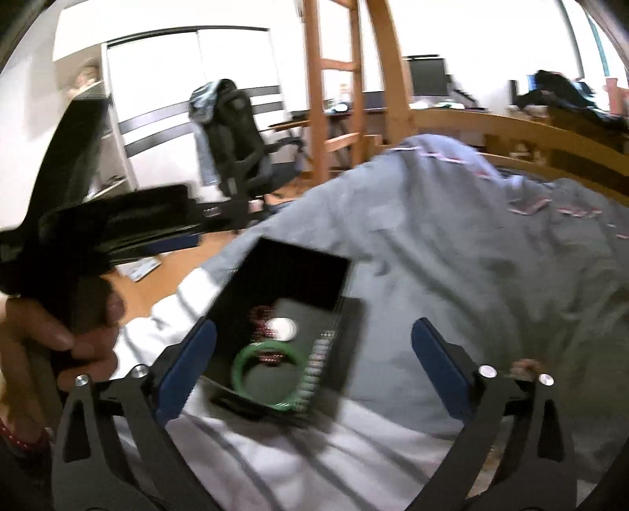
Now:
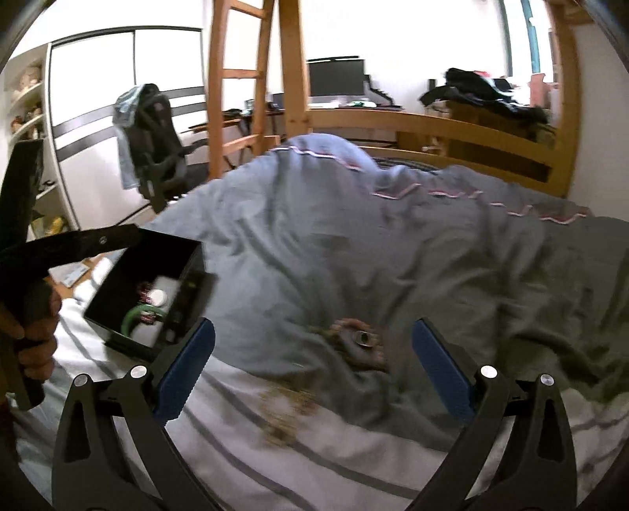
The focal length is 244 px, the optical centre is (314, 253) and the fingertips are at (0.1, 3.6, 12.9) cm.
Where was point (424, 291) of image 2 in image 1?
[590, 327]
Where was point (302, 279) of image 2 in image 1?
[482, 312]
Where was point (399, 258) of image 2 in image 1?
[563, 289]
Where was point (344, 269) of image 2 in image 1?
[518, 301]
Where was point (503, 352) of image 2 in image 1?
out of view
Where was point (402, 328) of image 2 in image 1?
[573, 369]
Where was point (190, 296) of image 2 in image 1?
[338, 332]
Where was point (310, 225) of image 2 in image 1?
[469, 243]
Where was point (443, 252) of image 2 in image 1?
[599, 284]
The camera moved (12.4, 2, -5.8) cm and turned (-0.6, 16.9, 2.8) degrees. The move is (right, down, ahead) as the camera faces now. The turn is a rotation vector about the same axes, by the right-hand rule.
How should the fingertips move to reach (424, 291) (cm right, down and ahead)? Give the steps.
In image 1: (590, 327)
Lens distortion: too large to triangulate
Depth ≈ 24.9 cm
Right of the camera ≈ 12.3 cm
Down from the camera ≈ 4.1 cm
From the fingertips = (right, down, depth) − fingertips = (12.3, 4.1, 24.9) − (0.1, 3.6, 12.9) = (12.2, 0.5, 12.0) cm
Between the fingers? no
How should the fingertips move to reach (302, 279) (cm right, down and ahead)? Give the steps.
In image 1: (482, 312)
Lens distortion: too large to triangulate
Depth ≈ 30.3 cm
Right of the camera = (x − centre x) × depth ÷ focal length = (302 − 314) × 30.3 ÷ 244 = -1.5 cm
Down from the camera = (y − centre y) × depth ÷ focal length = (279 − 253) × 30.3 ÷ 244 = 3.2 cm
From the fingertips = (right, down, depth) − fingertips = (-1.5, 3.2, 30.3) − (0.1, 3.6, 12.9) = (-1.6, -0.4, 17.4) cm
Between the fingers? no
